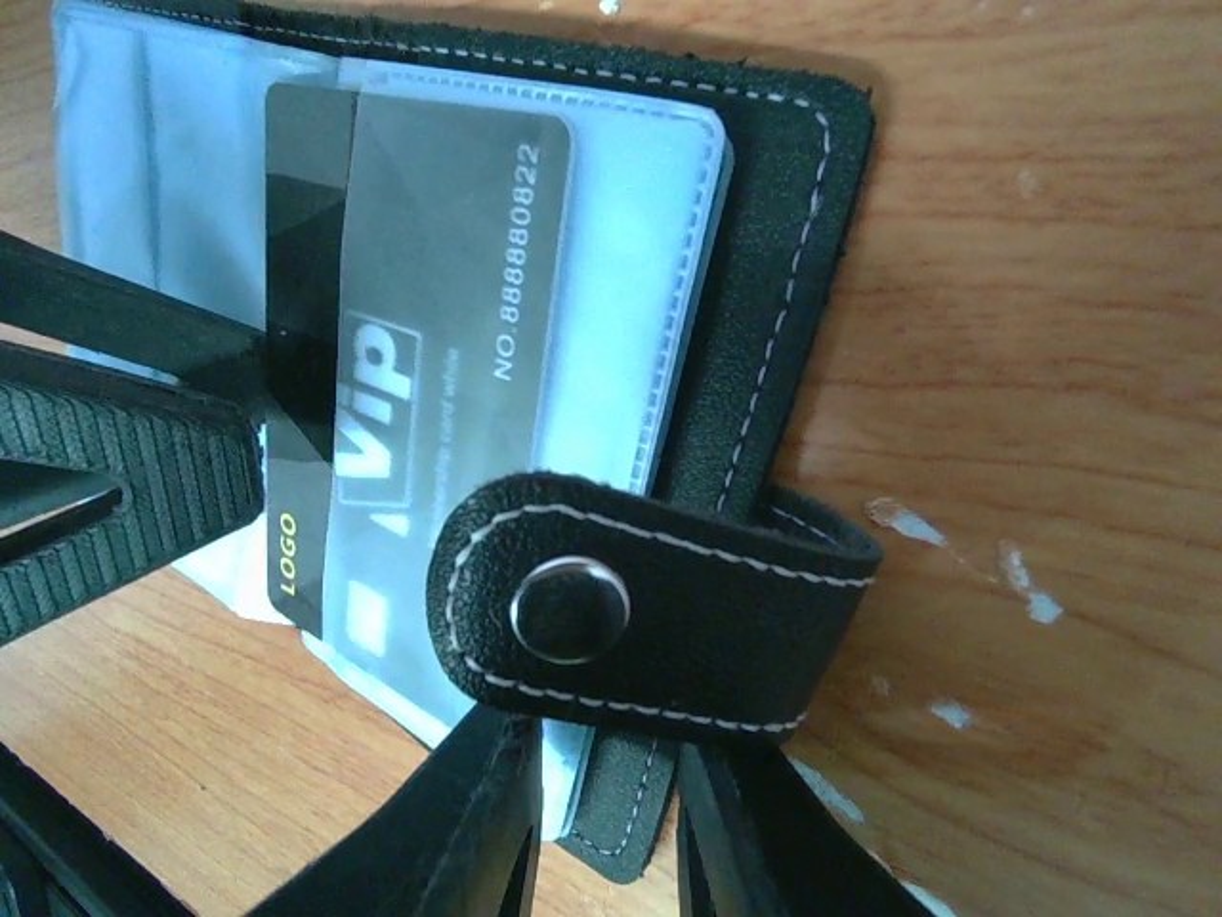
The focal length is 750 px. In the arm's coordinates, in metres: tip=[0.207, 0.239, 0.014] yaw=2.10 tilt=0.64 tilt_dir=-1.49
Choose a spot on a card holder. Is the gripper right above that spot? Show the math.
Card holder: at (799, 128)
Spot straight below the gripper: (621, 709)
Error right in the picture: about 0.020 m
Error up in the picture: about 0.067 m
Picture right, in the arm's axes = (cos(yaw), sin(yaw)) = (cos(2.10), sin(2.10)) = (-0.505, 0.863)
Picture up, in the arm's axes = (-sin(yaw), cos(yaw)) = (-0.863, -0.505)
Move = error right * picture right + error up * picture up = 0.020 * (-0.505, 0.863) + 0.067 * (-0.863, -0.505) = (-0.068, -0.017) m
Target = tip + move = (0.207, 0.239) + (-0.068, -0.017) = (0.139, 0.222) m
Distance to move = sqrt((-0.068)^2 + (-0.017)^2) = 0.070 m
Lined up (within 0.02 m)? 0.070 >= 0.02, so no
